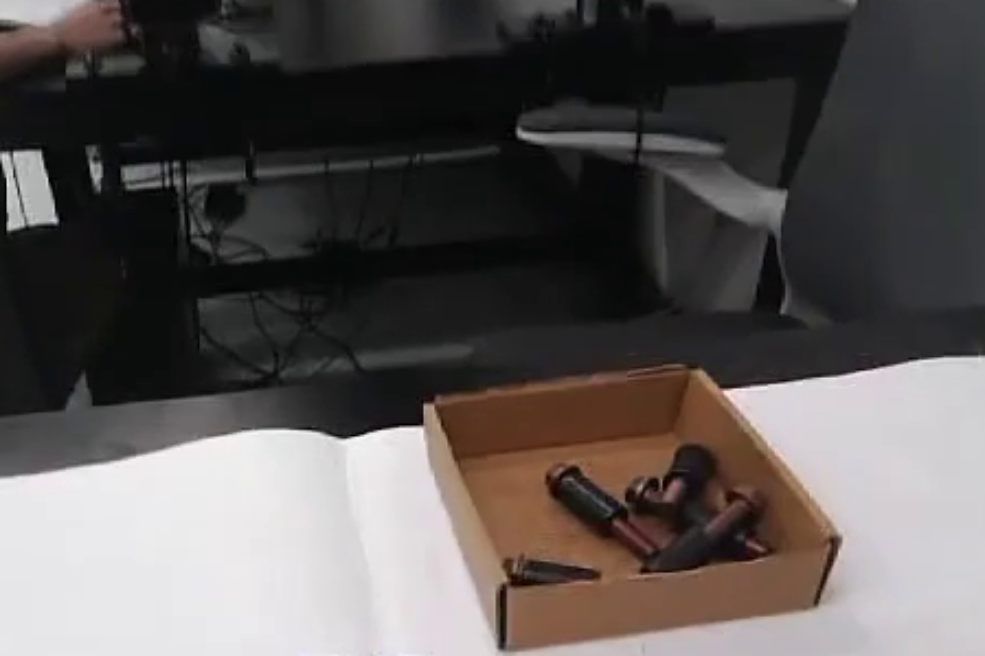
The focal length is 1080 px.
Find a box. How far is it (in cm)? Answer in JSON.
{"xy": [617, 426], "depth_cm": 59.4}
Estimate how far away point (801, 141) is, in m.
1.397
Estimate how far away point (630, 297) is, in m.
2.232
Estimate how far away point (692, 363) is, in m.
0.670
